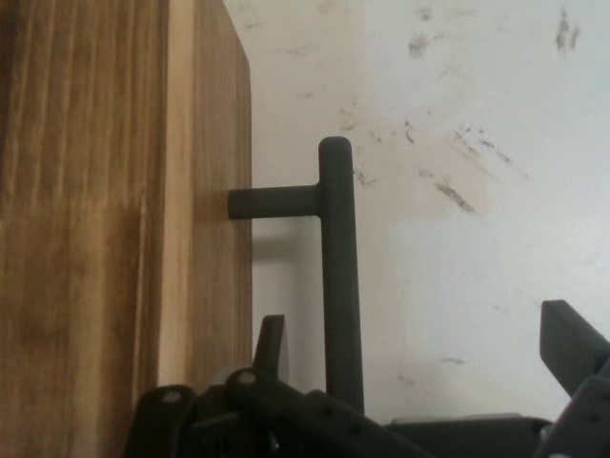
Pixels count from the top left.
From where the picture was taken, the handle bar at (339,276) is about 25.3 centimetres away.
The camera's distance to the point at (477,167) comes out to 31.0 centimetres.
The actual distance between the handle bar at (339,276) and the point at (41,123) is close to 13.1 centimetres.
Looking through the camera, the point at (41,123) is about 18.9 centimetres away.
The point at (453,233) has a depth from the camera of 30.3 centimetres.
